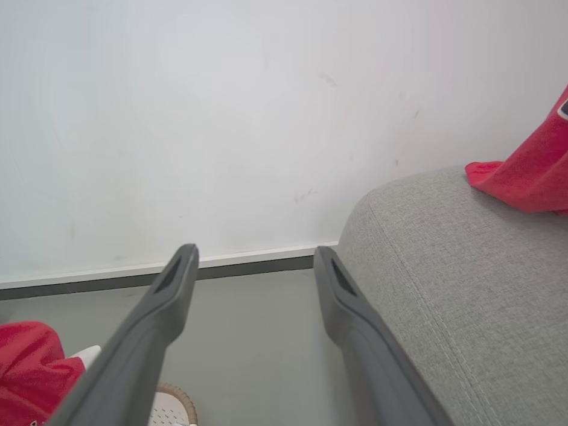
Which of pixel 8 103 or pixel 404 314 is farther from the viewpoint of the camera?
pixel 8 103

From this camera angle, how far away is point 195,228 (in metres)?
0.695

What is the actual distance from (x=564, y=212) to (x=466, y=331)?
0.419 ft

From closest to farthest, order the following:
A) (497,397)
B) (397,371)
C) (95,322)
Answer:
(397,371) → (497,397) → (95,322)

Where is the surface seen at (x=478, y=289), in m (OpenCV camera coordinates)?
(0.144, 0.057, 0.222)

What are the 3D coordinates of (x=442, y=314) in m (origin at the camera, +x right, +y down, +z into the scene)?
(0.118, 0.076, 0.222)

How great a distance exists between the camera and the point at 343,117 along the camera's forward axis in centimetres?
58.4

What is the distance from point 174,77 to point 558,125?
53.7 cm

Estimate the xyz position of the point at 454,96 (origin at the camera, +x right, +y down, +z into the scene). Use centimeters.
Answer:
(31.2, -21.3, 57.4)

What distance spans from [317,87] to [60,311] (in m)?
0.845

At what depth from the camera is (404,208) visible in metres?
0.335

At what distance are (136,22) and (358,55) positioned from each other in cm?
38.1

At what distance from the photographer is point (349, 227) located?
0.410m

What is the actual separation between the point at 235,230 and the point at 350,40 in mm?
444

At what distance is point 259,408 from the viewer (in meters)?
0.478

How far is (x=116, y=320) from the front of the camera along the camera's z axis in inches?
26.63

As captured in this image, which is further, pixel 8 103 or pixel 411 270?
pixel 8 103

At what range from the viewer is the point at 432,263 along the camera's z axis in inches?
10.21

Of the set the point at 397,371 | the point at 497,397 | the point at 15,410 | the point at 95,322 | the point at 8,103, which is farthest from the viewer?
the point at 95,322

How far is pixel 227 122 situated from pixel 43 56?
352 mm

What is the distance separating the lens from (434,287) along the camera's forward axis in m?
0.242

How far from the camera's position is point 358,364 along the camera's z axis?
0.068 meters

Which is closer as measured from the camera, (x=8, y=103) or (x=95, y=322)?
(x=8, y=103)
